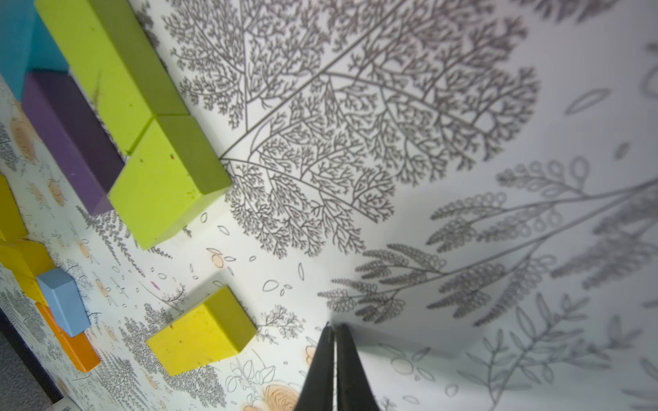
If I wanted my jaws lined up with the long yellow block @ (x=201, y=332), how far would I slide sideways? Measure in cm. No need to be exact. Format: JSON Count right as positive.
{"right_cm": -7}
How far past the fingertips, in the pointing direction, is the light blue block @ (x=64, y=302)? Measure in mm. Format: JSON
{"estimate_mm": 89}
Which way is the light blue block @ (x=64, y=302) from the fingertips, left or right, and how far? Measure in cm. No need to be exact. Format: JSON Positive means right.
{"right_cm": -25}
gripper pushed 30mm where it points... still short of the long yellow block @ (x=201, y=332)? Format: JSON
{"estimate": false}
